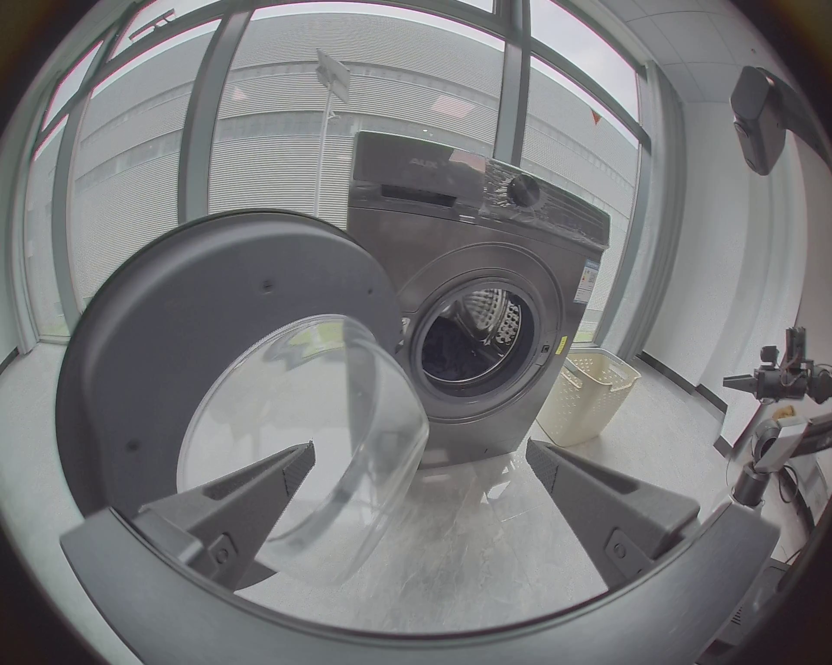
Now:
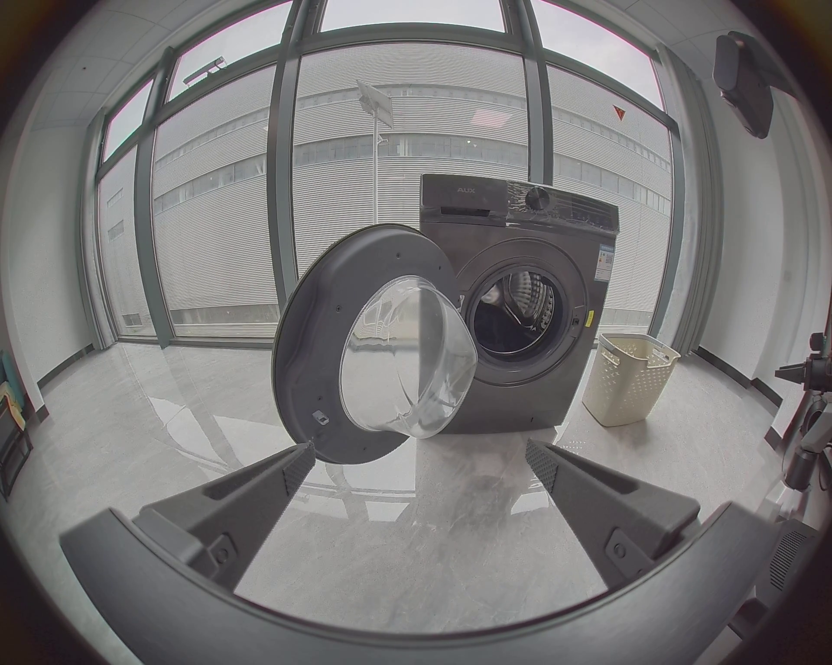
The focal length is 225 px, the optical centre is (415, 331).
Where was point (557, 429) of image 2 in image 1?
[513, 454]
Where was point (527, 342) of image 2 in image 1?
[484, 365]
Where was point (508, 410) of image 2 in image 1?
[460, 444]
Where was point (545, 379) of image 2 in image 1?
[504, 411]
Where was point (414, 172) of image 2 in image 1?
hidden
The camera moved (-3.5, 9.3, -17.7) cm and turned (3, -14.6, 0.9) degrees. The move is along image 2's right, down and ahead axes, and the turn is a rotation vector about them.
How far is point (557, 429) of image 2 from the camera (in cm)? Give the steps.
Match in image 1: (513, 454)
Lens distortion: too large to triangulate
Depth ≈ 77.7 cm
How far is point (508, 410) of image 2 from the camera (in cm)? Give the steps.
Match in image 1: (460, 444)
Lens distortion: too large to triangulate
Depth ≈ 73.3 cm
